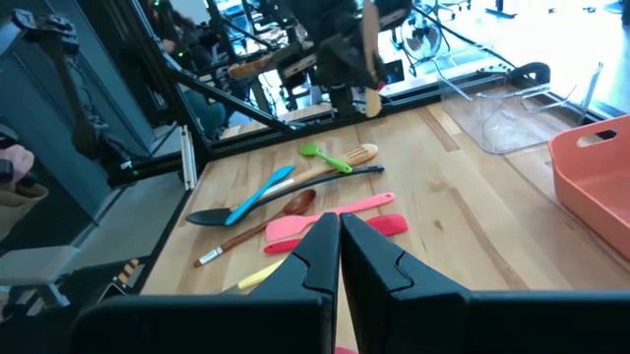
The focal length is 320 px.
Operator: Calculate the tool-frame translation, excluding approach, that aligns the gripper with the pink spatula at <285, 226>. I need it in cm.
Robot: Left by 5.4 cm; down by 19.6 cm.
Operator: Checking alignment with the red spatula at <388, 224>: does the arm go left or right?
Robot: Right.
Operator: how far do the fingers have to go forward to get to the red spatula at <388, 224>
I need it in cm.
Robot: About 29.8 cm.
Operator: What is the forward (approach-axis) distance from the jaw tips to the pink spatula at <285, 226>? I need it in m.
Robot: About 0.347 m.
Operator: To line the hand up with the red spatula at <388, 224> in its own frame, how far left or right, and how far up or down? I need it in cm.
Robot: Right by 9.3 cm; down by 16.5 cm.
